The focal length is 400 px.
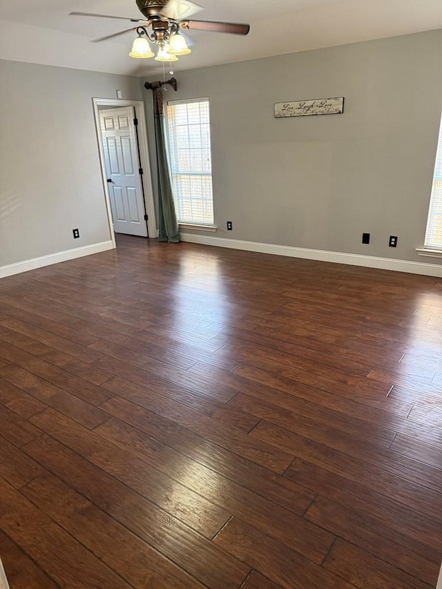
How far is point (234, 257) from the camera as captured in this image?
5.34m

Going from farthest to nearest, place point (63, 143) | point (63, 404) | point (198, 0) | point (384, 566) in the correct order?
point (63, 143), point (198, 0), point (63, 404), point (384, 566)

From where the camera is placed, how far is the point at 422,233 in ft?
14.0

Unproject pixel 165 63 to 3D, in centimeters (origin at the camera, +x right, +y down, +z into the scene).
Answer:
(-75, -312, 534)

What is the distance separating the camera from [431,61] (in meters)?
3.79

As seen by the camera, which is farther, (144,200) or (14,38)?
(144,200)

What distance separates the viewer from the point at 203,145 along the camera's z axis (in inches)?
223

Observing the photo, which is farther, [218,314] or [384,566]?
[218,314]

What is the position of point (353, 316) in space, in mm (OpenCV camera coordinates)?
(1142, 191, 3422)

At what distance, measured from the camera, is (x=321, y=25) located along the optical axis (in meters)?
3.94

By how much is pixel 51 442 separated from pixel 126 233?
5.38 m

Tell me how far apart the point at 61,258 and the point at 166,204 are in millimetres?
1769

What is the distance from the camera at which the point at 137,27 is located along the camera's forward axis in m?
2.82

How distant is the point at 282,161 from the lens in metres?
4.97

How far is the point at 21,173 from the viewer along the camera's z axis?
478cm

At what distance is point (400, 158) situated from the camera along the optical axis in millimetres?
4188

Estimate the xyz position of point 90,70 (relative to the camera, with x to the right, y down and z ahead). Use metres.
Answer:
(-1.72, -2.95, 5.23)

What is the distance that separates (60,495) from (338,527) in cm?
117

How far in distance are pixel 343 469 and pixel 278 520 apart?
16.4 inches

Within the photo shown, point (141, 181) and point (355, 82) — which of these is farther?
point (141, 181)

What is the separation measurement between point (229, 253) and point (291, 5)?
2.88 metres

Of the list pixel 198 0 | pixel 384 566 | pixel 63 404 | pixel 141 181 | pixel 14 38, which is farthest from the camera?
pixel 141 181

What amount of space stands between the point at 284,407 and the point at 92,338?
1714 millimetres
